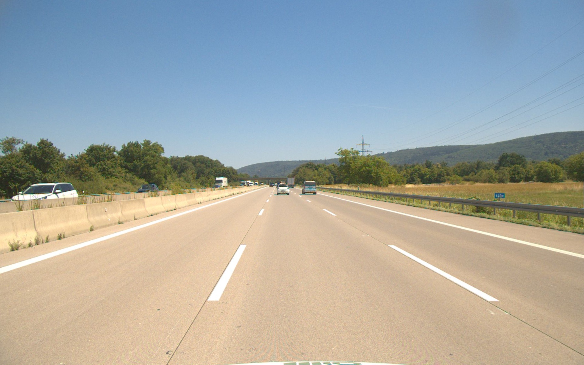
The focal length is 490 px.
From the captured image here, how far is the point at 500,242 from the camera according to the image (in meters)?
12.9

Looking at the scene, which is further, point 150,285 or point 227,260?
point 227,260

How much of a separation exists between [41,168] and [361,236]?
7010 centimetres

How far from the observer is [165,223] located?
62.3 ft

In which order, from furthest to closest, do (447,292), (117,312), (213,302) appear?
(447,292), (213,302), (117,312)

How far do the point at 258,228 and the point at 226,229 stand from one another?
1.10 metres

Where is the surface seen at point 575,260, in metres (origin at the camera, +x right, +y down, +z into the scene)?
(5.66, 1.57, 9.98)

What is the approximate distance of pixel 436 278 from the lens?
8107mm

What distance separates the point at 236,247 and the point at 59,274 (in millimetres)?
4407

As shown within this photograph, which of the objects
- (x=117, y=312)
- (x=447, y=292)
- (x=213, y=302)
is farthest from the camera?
(x=447, y=292)

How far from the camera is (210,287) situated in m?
7.24

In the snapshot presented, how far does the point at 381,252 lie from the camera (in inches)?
438

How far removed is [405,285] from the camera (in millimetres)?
7498

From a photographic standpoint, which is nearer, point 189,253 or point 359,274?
point 359,274

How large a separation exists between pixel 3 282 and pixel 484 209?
2256 centimetres

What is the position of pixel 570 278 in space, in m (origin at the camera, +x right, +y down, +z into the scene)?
(4.49, 1.55, 8.05)

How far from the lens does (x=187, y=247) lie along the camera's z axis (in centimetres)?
1195

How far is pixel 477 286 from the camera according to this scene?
24.2 feet

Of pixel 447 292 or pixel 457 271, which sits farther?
pixel 457 271

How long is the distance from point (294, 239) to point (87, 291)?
7156mm

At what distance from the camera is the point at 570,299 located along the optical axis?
260 inches

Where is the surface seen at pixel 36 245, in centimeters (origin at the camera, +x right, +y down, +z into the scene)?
(-641, 156, 1212)

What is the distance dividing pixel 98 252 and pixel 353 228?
28.6 ft
